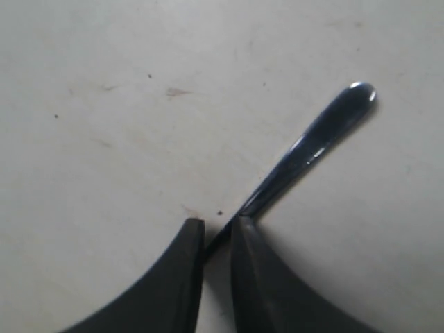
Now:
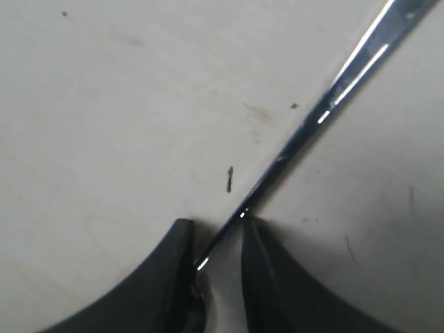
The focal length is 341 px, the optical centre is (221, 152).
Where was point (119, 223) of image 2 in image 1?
[66, 291]
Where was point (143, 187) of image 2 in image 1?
[92, 261]
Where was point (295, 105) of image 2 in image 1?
[220, 212]
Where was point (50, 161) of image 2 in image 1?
[20, 227]
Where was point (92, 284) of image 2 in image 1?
out of view
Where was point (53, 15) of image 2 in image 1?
[47, 116]
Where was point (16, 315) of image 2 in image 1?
out of view
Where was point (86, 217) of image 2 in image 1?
[39, 281]
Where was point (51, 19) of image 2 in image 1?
[46, 118]
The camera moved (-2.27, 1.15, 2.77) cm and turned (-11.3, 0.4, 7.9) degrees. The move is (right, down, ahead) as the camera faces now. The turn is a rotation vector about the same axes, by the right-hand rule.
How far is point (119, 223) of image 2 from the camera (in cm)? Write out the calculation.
Match in image 1: (66, 291)
Lens distortion: small
Corrected for the turn = (66, 291) rotated by (11.3, -0.4, -7.9) degrees = (88, 236)
Shift in x = 88 - 119 = -31 px
Pixels from centre = 88 - 221 = -133 px
Depth = (focal length × move right - pixels from centre × move ahead) / shift = (341 × (-2.27) - (-133) × 2.77) / (-31) = (-774.07 - (-368.41)) / (-31) = -405.66 / (-31) = 13.1 cm
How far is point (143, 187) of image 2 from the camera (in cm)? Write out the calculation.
Match in image 1: (92, 261)
Lens distortion: small
Corrected for the turn = (92, 261) rotated by (11.3, -0.4, -7.9) degrees = (106, 207)
Shift in x = 106 - 143 = -37 px
Pixels from centre = 106 - 221 = -115 px
Depth = (focal length × move right - pixels from centre × move ahead) / shift = (341 × (-2.27) - (-115) × 2.77) / (-37) = (-774.07 - (-318.55)) / (-37) = -455.52 / (-37) = 12.3 cm
